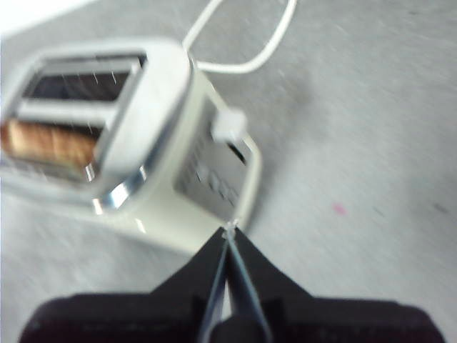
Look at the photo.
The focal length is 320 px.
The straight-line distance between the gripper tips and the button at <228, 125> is 13.7 centimetres.
